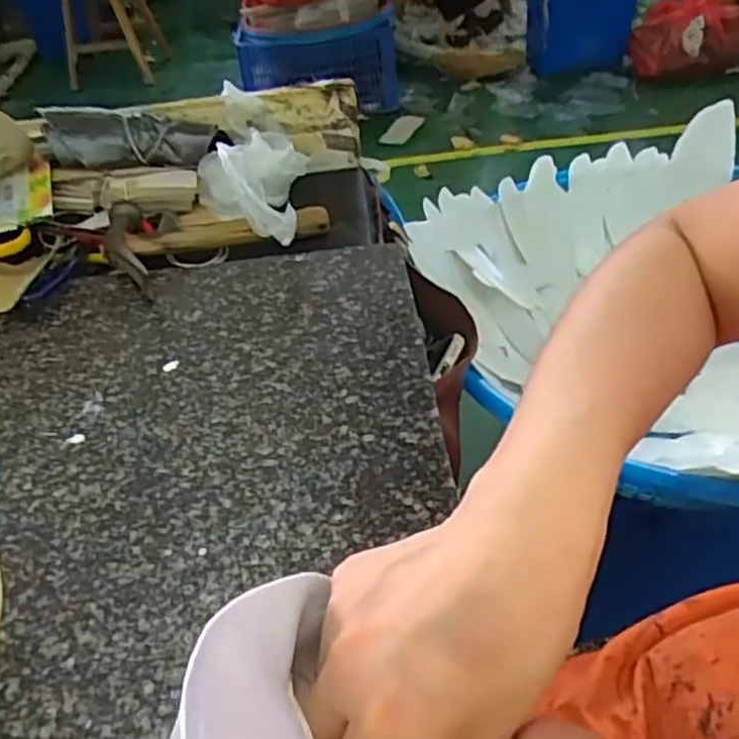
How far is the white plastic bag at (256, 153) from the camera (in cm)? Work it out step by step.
Edges: (259, 98), (221, 220)
Physical size ≈ 11.4 cm
Size in pixels = sqrt((259 - 221)^2 + (220 - 98)^2) = 128 px
Focal length ≈ 700 px
Distance = focal length * physical size / size in pixels = 700 * 11.4 / 128 = 62.3 cm
